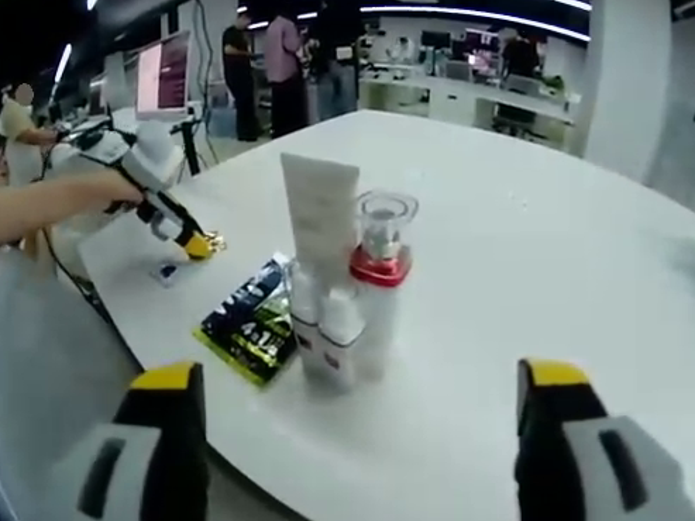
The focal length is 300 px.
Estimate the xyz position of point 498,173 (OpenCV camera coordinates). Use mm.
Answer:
(357, -200, 615)

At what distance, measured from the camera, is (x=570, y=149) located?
198.2cm

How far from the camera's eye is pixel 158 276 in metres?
0.364

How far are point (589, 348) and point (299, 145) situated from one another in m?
0.786

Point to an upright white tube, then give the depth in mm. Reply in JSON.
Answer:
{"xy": [316, 214], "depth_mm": 196}

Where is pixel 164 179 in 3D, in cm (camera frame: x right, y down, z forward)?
(-22.4, -9.2, 30.0)

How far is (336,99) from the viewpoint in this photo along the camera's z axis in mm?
2328

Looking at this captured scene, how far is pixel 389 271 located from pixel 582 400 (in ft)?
0.449

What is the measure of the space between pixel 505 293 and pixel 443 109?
2185 millimetres

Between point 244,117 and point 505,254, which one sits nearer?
point 505,254

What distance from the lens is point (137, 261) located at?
0.390 meters

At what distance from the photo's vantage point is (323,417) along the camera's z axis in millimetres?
229

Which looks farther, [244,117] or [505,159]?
[244,117]

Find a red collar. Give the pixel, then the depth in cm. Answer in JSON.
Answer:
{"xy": [377, 276], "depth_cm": 18.6}

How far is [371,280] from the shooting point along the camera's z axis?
0.189 meters

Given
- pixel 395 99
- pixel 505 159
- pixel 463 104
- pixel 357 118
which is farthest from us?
pixel 395 99

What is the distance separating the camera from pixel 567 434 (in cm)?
5.4

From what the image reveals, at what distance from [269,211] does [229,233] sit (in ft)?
0.275

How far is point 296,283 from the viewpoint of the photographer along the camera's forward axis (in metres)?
0.198
